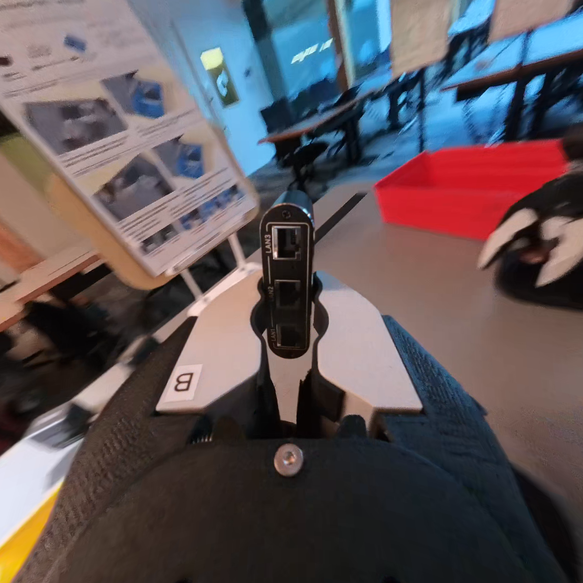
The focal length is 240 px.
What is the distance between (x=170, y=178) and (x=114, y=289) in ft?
10.103

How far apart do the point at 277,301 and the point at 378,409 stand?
6.6 cm

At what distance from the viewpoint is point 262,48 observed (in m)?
4.581

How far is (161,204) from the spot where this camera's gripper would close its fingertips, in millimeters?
444

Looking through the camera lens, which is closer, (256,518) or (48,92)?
(256,518)

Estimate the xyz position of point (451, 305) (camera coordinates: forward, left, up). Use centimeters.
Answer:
(39.8, -26.0, -2.2)

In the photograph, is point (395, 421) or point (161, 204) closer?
point (395, 421)

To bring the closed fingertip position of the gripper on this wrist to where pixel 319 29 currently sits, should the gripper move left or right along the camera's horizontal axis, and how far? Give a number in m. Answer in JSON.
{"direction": "right", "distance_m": 0.559}

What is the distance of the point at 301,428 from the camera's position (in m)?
0.328

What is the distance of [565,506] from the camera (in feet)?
0.690

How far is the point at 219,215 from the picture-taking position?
54.1 cm

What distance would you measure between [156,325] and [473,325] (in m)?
2.121

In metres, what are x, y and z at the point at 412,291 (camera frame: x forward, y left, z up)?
(0.445, -0.221, 0.000)

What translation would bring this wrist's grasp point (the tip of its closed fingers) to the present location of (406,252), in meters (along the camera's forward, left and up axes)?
(0.390, -0.250, 0.075)

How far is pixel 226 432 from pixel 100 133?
562 mm

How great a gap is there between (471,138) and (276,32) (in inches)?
160.49

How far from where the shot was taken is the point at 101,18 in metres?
0.422

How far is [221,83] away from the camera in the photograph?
442.9 centimetres

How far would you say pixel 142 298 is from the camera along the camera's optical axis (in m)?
2.462

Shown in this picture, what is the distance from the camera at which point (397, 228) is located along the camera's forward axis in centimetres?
61.4

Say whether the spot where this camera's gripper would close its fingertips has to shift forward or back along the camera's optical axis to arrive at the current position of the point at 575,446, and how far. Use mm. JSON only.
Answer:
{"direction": "forward", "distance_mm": 91}

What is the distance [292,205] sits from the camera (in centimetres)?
9.8

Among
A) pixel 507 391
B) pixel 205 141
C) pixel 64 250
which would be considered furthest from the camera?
pixel 64 250

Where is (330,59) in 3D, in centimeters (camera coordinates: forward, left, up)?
(491.8, -78.5, 465.6)

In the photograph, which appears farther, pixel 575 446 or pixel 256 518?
pixel 575 446

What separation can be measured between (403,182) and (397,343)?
0.690 m

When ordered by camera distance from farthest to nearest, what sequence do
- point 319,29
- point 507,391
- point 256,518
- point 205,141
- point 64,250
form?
point 319,29 → point 64,250 → point 205,141 → point 507,391 → point 256,518
